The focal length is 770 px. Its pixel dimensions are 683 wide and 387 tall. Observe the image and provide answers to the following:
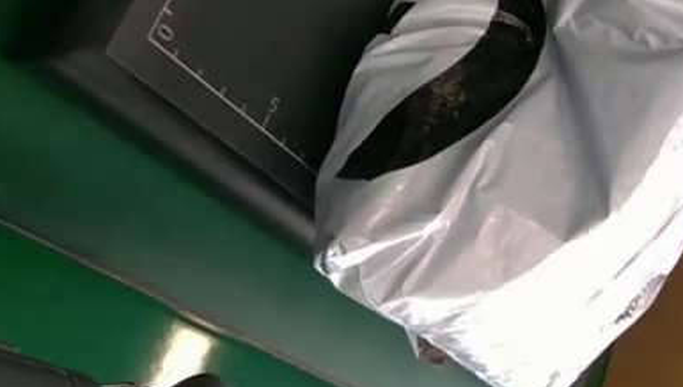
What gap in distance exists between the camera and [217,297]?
281 millimetres

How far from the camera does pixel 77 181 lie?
0.768 feet

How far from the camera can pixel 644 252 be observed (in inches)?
10.07

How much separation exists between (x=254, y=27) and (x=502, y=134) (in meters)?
0.081

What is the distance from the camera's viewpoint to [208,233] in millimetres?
274

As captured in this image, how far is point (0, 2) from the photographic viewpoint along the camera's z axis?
21.0 centimetres

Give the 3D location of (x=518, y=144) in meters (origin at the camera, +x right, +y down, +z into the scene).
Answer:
(0.054, -0.014, 0.235)

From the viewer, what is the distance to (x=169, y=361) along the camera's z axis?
27.6 centimetres

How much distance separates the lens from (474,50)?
255mm

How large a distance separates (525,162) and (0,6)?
15.7cm

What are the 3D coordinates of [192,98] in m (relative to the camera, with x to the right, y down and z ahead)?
(-0.043, -0.027, 0.219)

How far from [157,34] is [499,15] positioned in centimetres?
11.6

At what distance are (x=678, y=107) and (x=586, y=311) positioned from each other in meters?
0.074

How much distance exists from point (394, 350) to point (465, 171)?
15.9 cm

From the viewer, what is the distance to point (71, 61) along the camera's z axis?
0.654 ft

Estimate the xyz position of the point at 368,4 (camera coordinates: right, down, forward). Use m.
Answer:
(0.009, -0.064, 0.266)

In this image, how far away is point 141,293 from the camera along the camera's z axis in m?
0.262

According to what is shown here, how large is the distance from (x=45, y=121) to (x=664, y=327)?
1.499 ft
